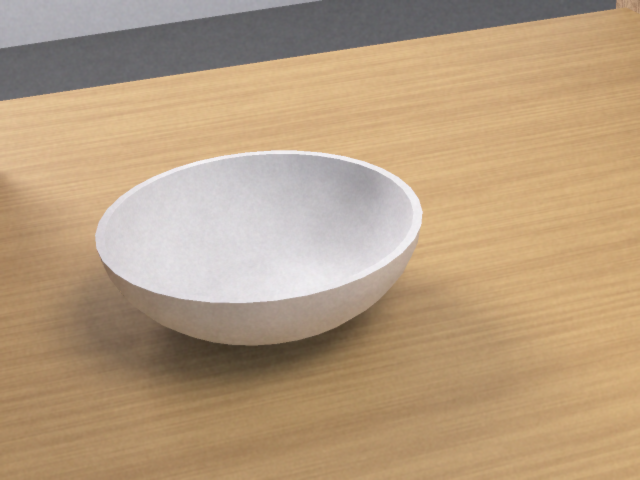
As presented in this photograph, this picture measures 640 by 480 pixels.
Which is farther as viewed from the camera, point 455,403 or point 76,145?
point 76,145

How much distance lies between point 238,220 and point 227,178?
0.055 feet

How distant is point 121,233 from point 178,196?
34mm

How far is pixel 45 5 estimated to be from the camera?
3605mm

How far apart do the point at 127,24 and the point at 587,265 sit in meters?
3.478

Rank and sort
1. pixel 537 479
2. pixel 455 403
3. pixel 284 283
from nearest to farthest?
pixel 537 479 → pixel 455 403 → pixel 284 283

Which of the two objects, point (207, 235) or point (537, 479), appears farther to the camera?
point (207, 235)

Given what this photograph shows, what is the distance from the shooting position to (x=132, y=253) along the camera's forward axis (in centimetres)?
39.0

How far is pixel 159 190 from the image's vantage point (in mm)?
409

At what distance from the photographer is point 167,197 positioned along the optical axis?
1.350 ft

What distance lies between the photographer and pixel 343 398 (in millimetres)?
339

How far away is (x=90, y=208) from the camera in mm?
466

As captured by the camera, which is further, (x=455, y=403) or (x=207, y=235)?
(x=207, y=235)

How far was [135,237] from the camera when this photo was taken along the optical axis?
1.298 feet

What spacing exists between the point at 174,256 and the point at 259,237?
35 millimetres

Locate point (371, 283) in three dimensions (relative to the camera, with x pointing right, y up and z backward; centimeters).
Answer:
(1.6, -1.3, -34.2)

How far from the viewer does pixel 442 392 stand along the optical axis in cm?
33.9

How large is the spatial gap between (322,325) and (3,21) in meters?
3.480

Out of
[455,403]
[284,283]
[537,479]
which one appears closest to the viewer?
[537,479]

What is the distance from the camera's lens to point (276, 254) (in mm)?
414

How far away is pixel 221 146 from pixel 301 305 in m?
0.200

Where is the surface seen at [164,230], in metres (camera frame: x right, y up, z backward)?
(-0.057, 0.004, -0.408)

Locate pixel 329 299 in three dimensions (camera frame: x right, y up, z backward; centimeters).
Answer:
(0.3, -1.8, -33.4)
